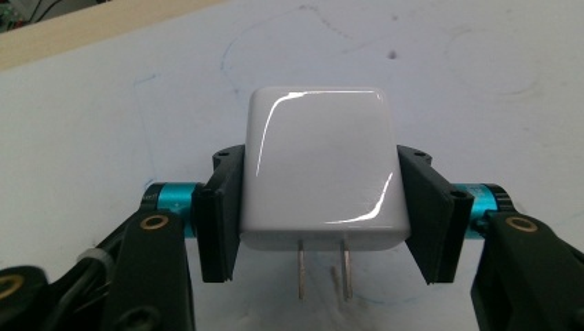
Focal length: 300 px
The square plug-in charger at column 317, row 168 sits 8.7 cm from the camera.
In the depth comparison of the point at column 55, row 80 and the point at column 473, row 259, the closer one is the point at column 473, row 259.
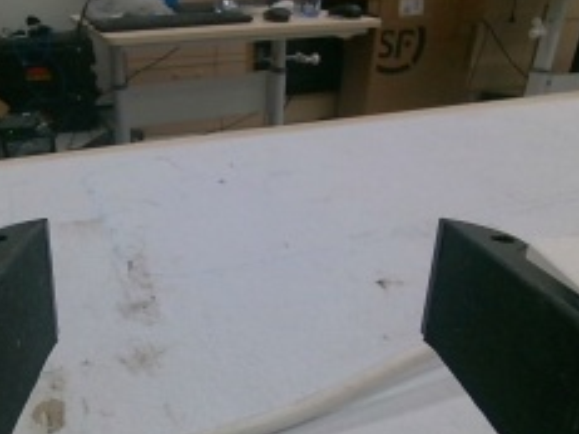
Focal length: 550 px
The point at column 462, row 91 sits 300.3 cm from the camera.
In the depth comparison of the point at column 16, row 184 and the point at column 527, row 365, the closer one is the point at column 527, row 365.
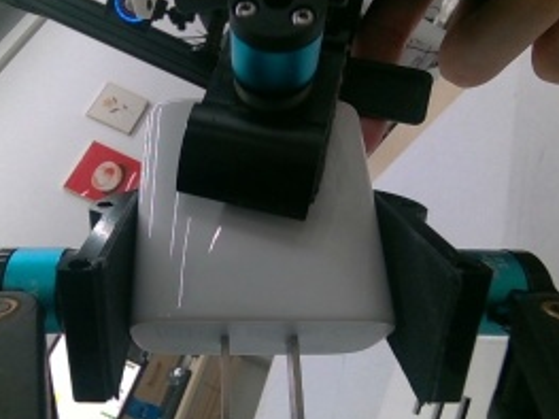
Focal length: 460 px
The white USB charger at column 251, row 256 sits 8.0 cm from the camera.
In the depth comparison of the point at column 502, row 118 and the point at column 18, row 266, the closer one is the point at column 18, row 266.
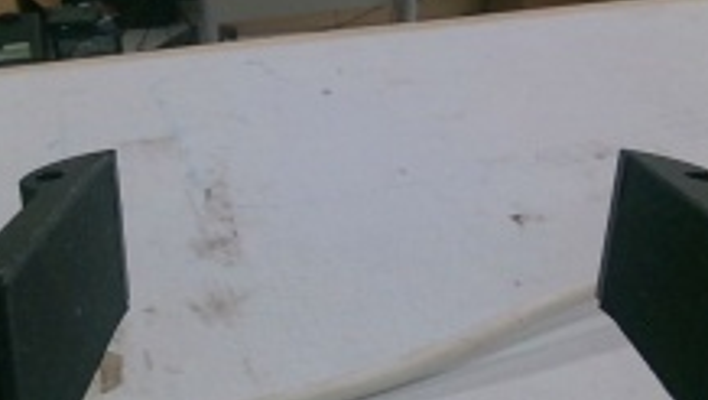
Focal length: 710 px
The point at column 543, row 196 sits 30.3 cm from the camera.
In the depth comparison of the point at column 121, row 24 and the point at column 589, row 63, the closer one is the point at column 589, row 63.
